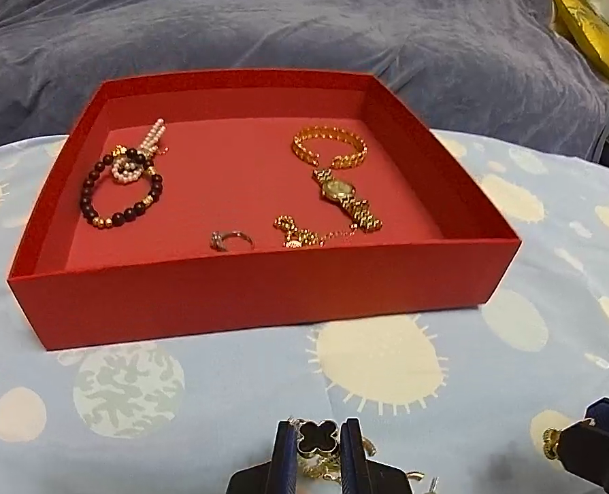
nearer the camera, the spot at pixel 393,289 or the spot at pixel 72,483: spot at pixel 72,483
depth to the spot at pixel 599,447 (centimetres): 9.9
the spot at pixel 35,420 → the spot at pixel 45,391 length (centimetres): 1.5
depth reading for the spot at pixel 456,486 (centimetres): 14.8
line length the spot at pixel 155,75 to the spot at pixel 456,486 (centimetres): 36.1
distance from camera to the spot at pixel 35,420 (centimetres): 14.6
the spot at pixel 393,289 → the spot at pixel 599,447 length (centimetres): 12.1
